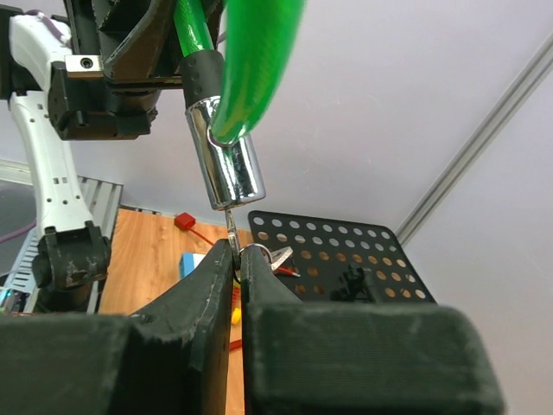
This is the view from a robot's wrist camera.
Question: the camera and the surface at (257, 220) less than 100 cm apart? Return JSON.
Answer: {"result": true}

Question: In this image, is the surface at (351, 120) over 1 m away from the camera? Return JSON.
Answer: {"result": false}

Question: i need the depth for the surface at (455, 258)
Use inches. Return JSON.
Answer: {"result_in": 34}

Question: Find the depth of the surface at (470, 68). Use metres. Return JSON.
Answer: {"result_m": 0.76}

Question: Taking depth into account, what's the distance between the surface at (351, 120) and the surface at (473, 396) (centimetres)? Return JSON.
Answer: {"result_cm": 79}

